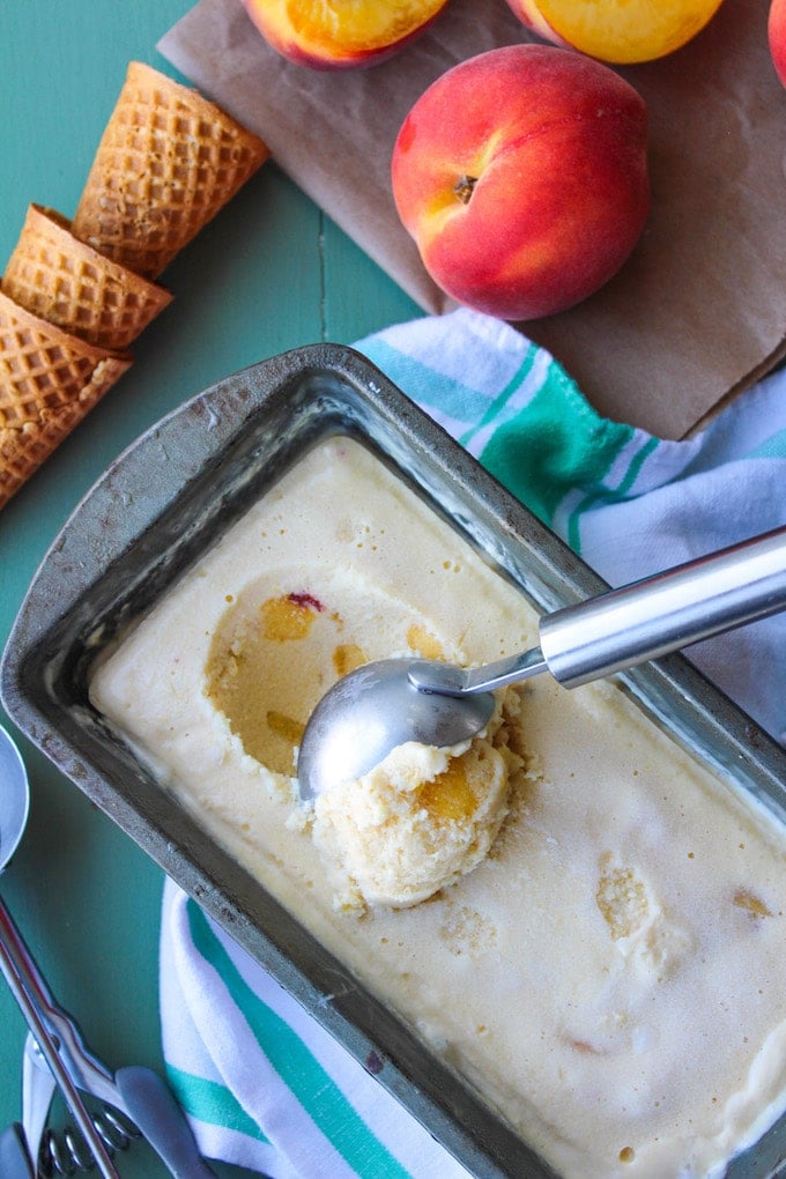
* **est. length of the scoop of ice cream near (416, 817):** 6.7 cm.
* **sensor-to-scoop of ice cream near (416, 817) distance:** 45.1 cm.
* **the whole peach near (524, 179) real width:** 7.2 cm.
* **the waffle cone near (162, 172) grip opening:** 5.4 cm.
